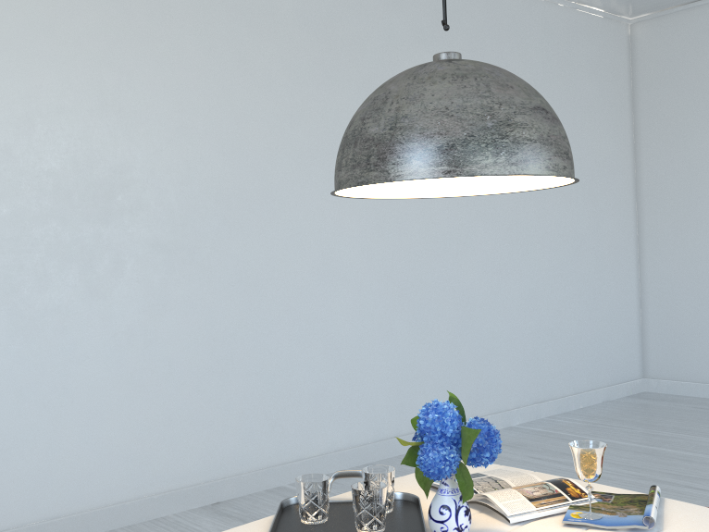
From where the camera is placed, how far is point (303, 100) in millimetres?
5439

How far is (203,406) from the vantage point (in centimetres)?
489

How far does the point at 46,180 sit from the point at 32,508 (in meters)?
1.71

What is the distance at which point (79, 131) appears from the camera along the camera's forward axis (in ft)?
14.5

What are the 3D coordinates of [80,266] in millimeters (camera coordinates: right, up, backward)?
(-1482, 0, -4414)

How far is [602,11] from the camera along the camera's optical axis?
7771 millimetres

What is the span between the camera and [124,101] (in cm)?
460

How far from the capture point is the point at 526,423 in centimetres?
685

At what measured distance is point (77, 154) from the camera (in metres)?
4.42

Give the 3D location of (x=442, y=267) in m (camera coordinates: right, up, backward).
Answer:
(0.68, -0.01, -6.30)

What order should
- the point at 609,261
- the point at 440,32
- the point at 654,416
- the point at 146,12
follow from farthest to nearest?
the point at 609,261
the point at 654,416
the point at 440,32
the point at 146,12

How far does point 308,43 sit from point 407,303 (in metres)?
1.98

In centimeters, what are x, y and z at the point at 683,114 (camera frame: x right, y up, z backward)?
(309, 143, -776)

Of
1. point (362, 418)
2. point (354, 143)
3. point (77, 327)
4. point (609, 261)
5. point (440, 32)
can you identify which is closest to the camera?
point (354, 143)

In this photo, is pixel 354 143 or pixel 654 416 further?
pixel 654 416

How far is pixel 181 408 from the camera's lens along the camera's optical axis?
4.80m

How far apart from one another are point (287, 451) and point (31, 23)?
2.95 meters

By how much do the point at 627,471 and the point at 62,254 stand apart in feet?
12.1

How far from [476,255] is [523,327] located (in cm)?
84

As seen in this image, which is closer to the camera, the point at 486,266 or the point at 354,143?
the point at 354,143

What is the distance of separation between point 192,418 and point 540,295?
3.46 metres

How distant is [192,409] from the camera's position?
484 cm

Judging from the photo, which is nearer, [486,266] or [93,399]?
[93,399]
